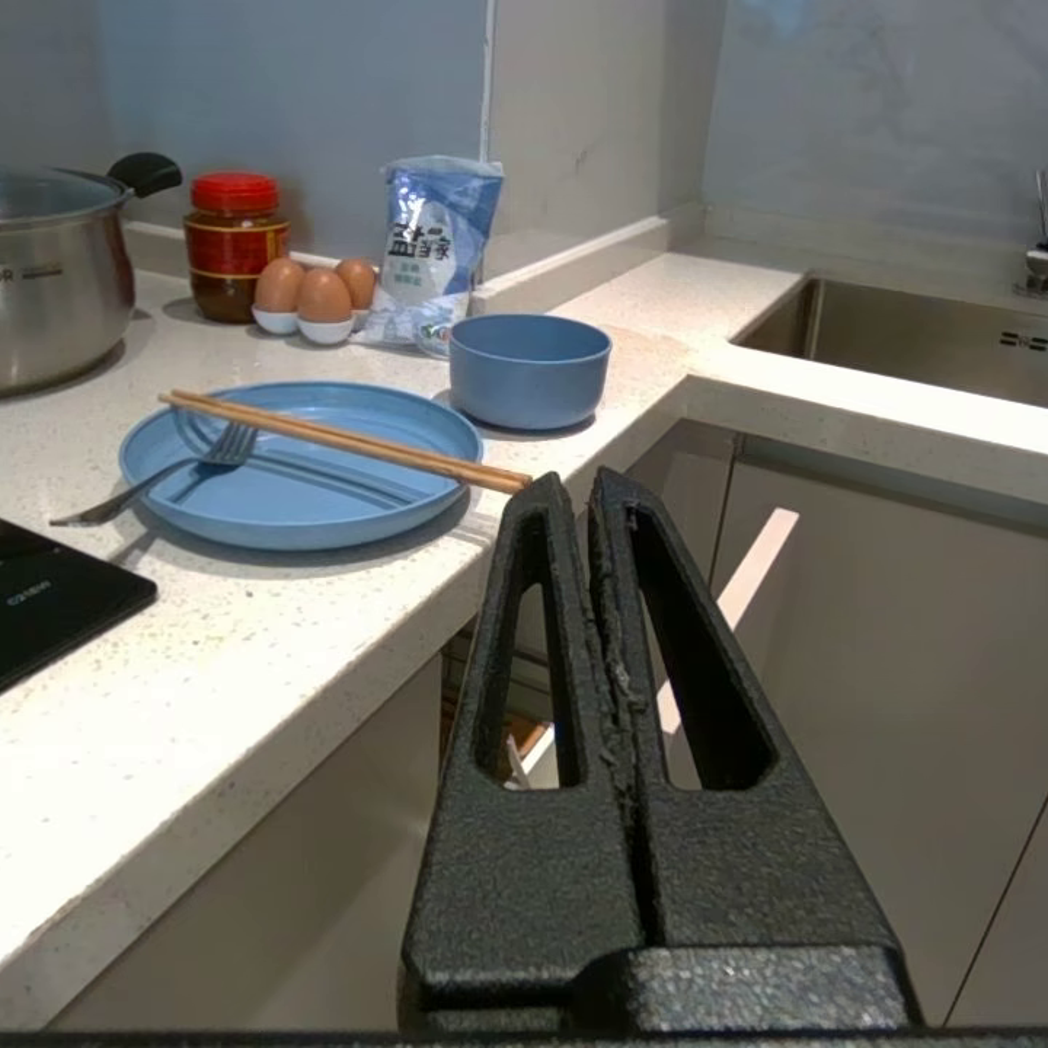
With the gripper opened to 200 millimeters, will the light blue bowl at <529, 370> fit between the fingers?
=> Yes.
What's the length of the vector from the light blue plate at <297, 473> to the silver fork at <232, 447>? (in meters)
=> Approximately 0.048 meters.
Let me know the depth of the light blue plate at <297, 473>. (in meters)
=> Approximately 0.560 meters.
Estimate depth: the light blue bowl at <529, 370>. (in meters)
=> Approximately 0.617 meters.
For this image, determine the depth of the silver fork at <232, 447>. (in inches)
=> Approximately 22.6 inches.
